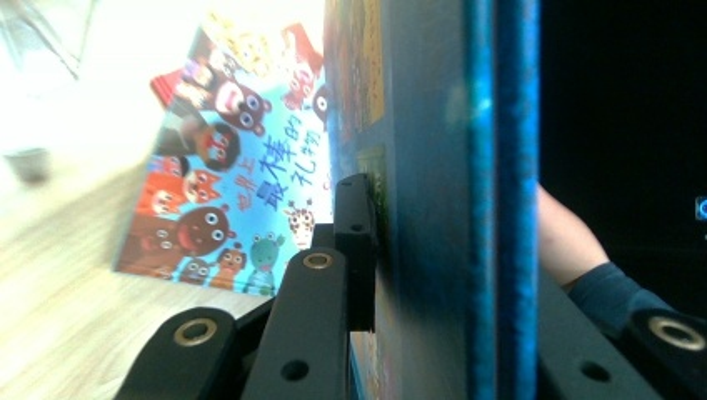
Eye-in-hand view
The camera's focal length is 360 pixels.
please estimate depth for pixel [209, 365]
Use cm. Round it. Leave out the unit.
5
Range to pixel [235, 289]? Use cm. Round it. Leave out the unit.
34
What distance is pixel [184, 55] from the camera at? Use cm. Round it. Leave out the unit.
33
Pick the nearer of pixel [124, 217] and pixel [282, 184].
pixel [124, 217]
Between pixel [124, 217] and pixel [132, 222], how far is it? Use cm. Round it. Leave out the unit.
2
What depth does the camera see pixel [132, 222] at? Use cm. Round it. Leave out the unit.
28
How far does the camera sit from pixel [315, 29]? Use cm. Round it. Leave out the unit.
40
